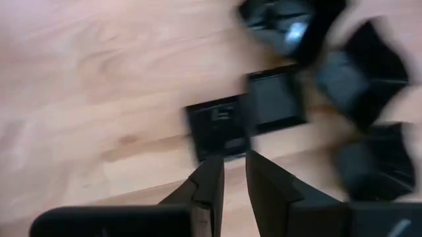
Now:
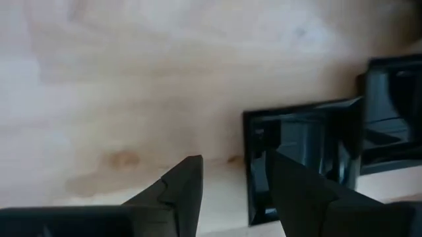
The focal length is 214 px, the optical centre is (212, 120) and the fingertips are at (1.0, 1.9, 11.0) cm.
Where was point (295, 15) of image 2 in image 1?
[209, 57]
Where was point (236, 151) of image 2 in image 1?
[185, 130]
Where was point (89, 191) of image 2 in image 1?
[113, 159]
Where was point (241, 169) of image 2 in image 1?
[189, 141]
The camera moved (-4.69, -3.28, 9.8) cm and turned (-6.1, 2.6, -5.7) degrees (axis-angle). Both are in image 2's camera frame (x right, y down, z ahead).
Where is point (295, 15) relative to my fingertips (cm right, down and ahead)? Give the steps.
In image 1: (209, 57)
Lens distortion: small
With the camera's turn undone = (209, 57) rotated by (6.1, -2.6, 5.7) degrees = (207, 31)
Shift in x = 207 − 295 = -88 px
Pixels from centre = 207 − 212 = -5 px
Depth = (focal length × move right − pixels from centre × move ahead) / shift = (214 × (-4.69) − (-5) × 9.8) / (-88) = (-1003.66 − (-49)) / (-88) = -954.66 / (-88) = 10.8 cm
Right of the camera = (x − centre x) × depth / focal length = (295 − 212) × 10.8 / 214 = 4.2 cm
Down from the camera = (y − centre y) × depth / focal length = (15 − 120) × 10.8 / 214 = -5.3 cm
Offset = (right, down, depth) − fingertips = (4.2, -5.3, 10.8) − (1.0, 1.9, 11.0) = (3.2, -7.2, -0.2) cm
Between the fingers? no
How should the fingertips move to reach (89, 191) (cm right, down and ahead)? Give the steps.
In image 1: (113, 159)
Lens distortion: small
With the camera's turn undone = (113, 159) rotated by (6.1, -2.6, 5.7) degrees = (100, 126)
Shift in y = 126 − 191 = -65 px
Pixels from centre = 126 − 120 = 6 px
Depth = (focal length × move down − pixels from centre × move ahead) / shift = (214 × (-3.28) − 6 × 9.8) / (-65) = (-701.92 − 58.8) / (-65) = -760.72 / (-65) = 11.7 cm
Right of the camera = (x − centre x) × depth / focal length = (89 − 212) × 11.7 / 214 = -6.7 cm
Down from the camera = (y − centre y) × depth / focal length = (191 − 120) × 11.7 / 214 = 3.9 cm
Offset = (right, down, depth) − fingertips = (-6.7, 3.9, 11.7) − (1.0, 1.9, 11.0) = (-7.7, 2.0, 0.7) cm
Between the fingers? no
